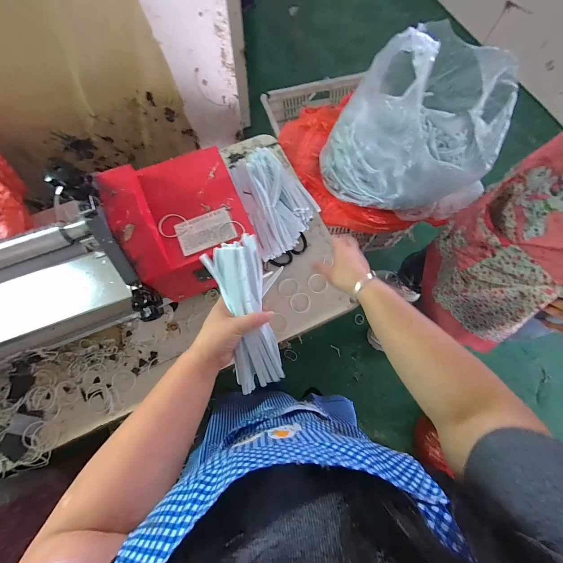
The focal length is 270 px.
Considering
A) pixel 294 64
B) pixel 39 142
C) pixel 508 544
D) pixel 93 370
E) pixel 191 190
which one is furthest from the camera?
pixel 294 64

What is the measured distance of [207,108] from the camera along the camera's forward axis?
797mm

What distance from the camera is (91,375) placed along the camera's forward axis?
1.859ft

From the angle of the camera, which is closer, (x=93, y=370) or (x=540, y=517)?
(x=540, y=517)

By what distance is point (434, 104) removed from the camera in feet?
2.290

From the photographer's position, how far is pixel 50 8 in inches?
19.21

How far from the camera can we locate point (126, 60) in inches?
23.98

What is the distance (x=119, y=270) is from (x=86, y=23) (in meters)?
0.501

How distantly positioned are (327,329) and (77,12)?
123.8 centimetres

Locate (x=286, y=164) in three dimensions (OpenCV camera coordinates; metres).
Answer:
(0.012, -0.308, 0.722)

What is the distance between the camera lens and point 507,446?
9.36 inches

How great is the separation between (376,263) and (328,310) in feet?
3.647

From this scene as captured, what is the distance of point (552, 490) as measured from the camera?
0.193 meters

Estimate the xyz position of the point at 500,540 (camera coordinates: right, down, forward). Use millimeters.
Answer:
(136, 161, 169)

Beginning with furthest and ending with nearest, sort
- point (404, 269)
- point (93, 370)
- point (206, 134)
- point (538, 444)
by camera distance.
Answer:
1. point (404, 269)
2. point (206, 134)
3. point (93, 370)
4. point (538, 444)

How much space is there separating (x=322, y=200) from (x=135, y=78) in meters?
0.540

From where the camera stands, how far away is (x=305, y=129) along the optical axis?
821 mm

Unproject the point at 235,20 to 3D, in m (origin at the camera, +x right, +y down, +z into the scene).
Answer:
(-0.176, -1.008, 1.056)

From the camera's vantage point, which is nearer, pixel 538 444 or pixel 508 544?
pixel 508 544

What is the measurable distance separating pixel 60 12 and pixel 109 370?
67.7 centimetres

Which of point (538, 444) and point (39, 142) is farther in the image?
point (39, 142)

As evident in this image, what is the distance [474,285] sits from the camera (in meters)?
0.613

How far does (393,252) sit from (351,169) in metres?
1.017
